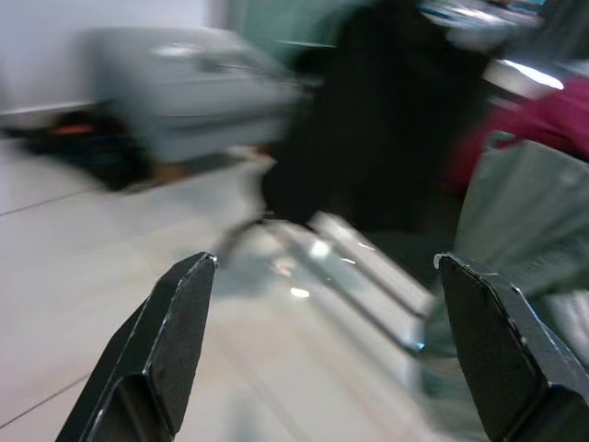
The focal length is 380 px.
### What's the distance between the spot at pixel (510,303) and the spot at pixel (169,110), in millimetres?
953 mm

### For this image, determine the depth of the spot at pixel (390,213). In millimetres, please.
823 mm

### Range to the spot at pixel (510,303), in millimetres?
79 mm

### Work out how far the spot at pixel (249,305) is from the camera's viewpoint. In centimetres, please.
96.7 cm

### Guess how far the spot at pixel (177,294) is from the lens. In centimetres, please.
8.2 cm

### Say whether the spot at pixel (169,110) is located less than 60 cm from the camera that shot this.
no

